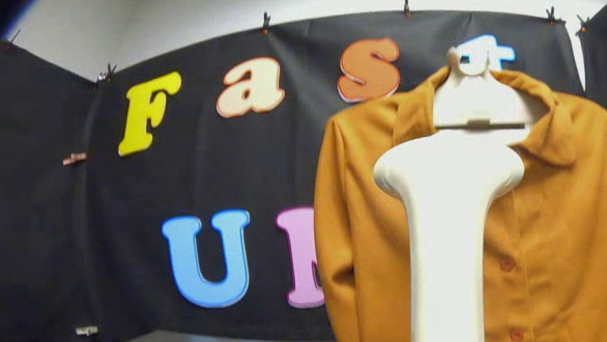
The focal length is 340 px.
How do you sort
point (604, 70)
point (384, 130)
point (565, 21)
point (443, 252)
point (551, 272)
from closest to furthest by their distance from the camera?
point (443, 252) < point (551, 272) < point (384, 130) < point (604, 70) < point (565, 21)

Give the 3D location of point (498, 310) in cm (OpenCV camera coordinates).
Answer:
(20.4, 17.6, 29.4)

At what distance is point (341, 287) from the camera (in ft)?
1.193

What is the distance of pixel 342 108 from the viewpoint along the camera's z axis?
3.321 feet

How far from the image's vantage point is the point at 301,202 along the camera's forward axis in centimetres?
96.2

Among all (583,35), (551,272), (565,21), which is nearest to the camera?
(551,272)

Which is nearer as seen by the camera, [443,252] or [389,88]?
[443,252]

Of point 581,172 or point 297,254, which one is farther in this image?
point 297,254

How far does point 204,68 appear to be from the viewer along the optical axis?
45.80 inches

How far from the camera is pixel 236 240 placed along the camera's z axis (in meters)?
0.976

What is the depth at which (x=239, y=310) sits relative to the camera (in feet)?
3.047

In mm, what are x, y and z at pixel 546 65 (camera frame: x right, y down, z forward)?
(766, -461, 898)

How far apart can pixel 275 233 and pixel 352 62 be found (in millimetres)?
640

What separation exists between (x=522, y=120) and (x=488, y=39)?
32.60 inches

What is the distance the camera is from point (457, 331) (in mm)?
96

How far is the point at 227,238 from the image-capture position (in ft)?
3.230

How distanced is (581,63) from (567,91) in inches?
7.50

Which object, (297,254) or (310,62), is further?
(310,62)

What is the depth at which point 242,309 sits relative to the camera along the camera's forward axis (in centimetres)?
92.7

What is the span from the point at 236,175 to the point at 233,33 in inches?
24.90

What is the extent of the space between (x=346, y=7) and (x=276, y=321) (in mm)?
1212

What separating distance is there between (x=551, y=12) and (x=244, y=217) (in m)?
1.387

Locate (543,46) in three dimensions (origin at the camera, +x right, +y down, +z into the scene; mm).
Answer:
(773, -564, 920)
